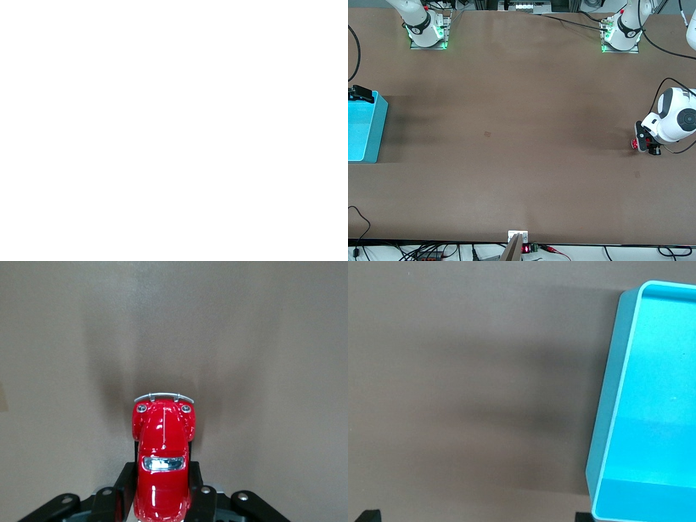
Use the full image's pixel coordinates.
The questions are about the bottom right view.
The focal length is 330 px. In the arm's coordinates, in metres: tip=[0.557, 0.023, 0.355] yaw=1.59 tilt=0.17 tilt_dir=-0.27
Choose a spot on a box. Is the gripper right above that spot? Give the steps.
Box: pixel (607, 416)
Where the gripper would land: (504, 375)
Error right in the picture ≈ 0.143 m
Error up in the picture ≈ -0.046 m
Picture right, in the arm's axes = (cos(yaw), sin(yaw)) = (cos(1.59), sin(1.59)) = (-0.019, 1.000)
Picture up, in the arm's axes = (-sin(yaw), cos(yaw)) = (-1.000, -0.019)
Move = error right × picture right + error up × picture up = 0.143 × (-0.019, 1.000) + (-0.046) × (-1.000, -0.019) = (0.043, 0.144) m
New position = tip + move = (0.557, 0.023) + (0.043, 0.144) = (0.600, 0.167) m
Length of the move = √(0.043² + 0.144²) = 0.150 m
Lined up (within 0.02 m)? 0.150 ≥ 0.02, so no
